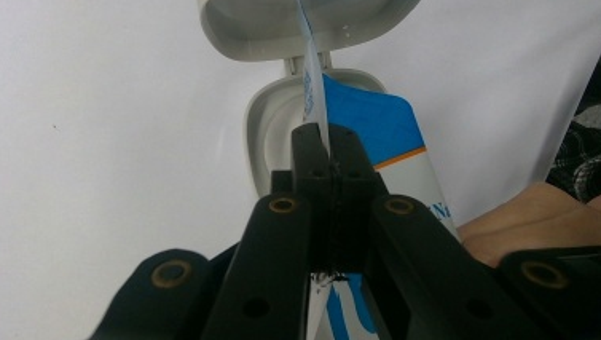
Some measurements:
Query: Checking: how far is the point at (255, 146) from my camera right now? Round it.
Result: 17 centimeters
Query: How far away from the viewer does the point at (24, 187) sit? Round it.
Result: 26 centimeters
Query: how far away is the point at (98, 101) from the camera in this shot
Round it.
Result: 26 centimeters
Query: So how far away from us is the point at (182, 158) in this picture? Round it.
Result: 26 centimeters
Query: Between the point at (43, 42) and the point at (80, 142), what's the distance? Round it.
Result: 8 centimeters
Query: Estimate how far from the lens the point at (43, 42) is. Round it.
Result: 25 centimeters
